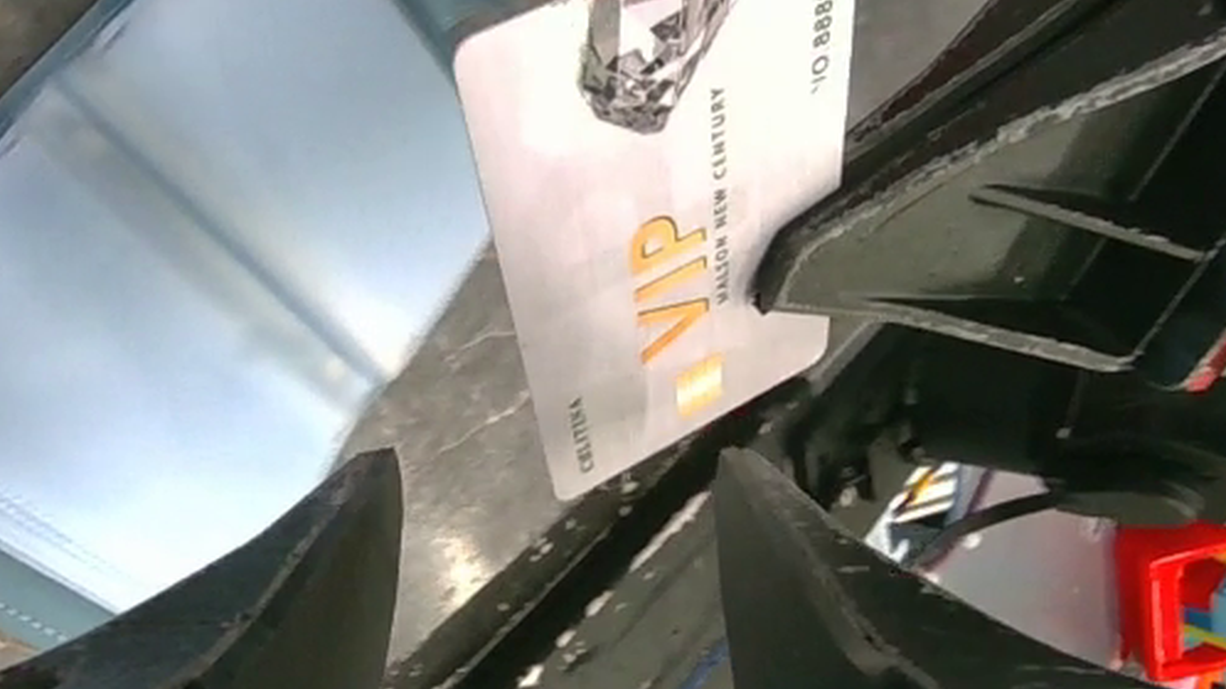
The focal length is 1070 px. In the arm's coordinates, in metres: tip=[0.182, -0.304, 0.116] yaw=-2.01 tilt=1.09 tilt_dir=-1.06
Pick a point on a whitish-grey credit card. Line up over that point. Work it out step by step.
Whitish-grey credit card: pixel (651, 94)
Spot straight below the gripper: (202, 414)
Error right in the image ~ -0.006 m (measured in the arm's xy plane; from this camera angle, the point appears right of the landing spot)
Error up in the image ~ 0.049 m
Image right, in the arm's axes = (cos(yaw), sin(yaw)) = (cos(-2.01), sin(-2.01)) = (-0.425, -0.905)
Image up, in the arm's axes = (-sin(yaw), cos(yaw)) = (0.905, -0.425)
Move = error right * image right + error up * image up = -0.006 * (-0.425, -0.905) + 0.049 * (0.905, -0.425) = (0.047, -0.015) m
Goal = tip + move = (0.182, -0.304) + (0.047, -0.015) = (0.229, -0.319) m
Distance to move = sqrt(0.047**2 + (-0.015)**2) = 0.049 m
Lined up already (within 0.02 m)? 0.049 >= 0.02, so no
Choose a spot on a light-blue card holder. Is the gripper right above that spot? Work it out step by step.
Light-blue card holder: pixel (94, 355)
Spot straight below the gripper: (202, 414)
Error right in the image ~ -0.022 m
Error up in the image ~ 0.013 m
Image right, in the arm's axes = (cos(yaw), sin(yaw)) = (cos(-2.01), sin(-2.01)) = (-0.425, -0.905)
Image up, in the arm's axes = (-sin(yaw), cos(yaw)) = (0.905, -0.425)
Move = error right * image right + error up * image up = -0.022 * (-0.425, -0.905) + 0.013 * (0.905, -0.425) = (0.021, 0.014) m
Goal = tip + move = (0.182, -0.304) + (0.021, 0.014) = (0.203, -0.290) m
Distance to move = sqrt(0.021**2 + 0.014**2) = 0.025 m
Lined up (within 0.02 m)? 0.025 >= 0.02, so no
